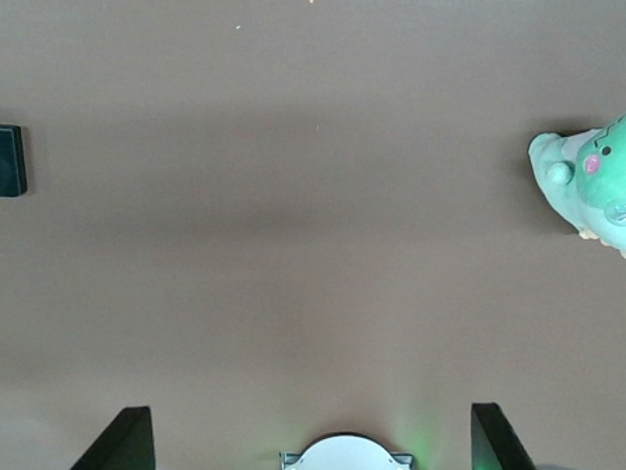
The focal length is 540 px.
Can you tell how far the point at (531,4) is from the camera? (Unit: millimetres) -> 543
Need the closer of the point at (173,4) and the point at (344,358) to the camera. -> point at (173,4)
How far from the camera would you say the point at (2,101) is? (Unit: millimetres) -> 630
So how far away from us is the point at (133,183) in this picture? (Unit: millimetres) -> 654
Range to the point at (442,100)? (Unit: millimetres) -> 587
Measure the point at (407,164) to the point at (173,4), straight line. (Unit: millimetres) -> 307
